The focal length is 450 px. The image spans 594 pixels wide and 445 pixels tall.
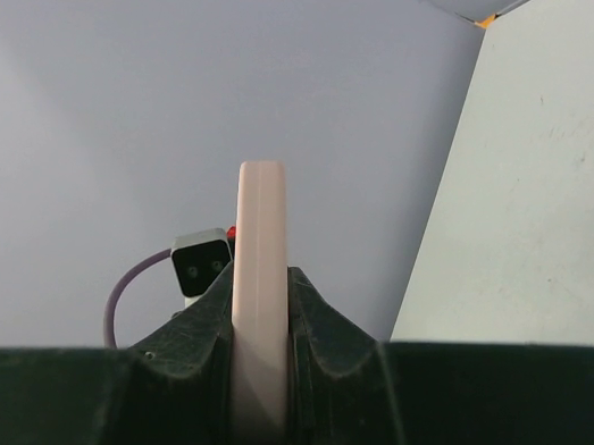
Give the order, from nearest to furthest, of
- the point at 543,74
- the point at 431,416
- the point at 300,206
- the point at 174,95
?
the point at 431,416 → the point at 543,74 → the point at 174,95 → the point at 300,206

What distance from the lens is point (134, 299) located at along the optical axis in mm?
731

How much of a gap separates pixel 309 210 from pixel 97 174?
365 millimetres

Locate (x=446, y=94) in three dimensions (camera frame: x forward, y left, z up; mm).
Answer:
(866, -286, 245)

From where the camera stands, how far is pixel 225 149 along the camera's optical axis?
0.76 metres

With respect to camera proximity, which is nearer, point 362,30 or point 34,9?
point 34,9

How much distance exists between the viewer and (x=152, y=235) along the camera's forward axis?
0.74m

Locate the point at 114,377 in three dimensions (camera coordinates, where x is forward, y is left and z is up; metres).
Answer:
(0.032, 0.014, -0.011)

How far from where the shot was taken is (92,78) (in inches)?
27.58

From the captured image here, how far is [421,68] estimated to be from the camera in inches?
33.50

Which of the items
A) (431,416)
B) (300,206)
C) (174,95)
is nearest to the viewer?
(431,416)

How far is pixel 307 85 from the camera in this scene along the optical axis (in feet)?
2.61

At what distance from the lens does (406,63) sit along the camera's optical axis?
842 mm

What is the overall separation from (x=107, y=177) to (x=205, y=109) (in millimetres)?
197

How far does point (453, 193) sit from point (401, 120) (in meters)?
0.18

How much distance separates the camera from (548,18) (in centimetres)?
67.2

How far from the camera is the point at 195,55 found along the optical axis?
742 mm

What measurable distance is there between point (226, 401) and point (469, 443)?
6.0cm

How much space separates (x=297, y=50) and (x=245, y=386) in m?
0.78

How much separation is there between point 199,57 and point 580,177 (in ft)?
1.91

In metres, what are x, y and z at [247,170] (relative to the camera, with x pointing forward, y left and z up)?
(0.123, 0.014, 0.014)
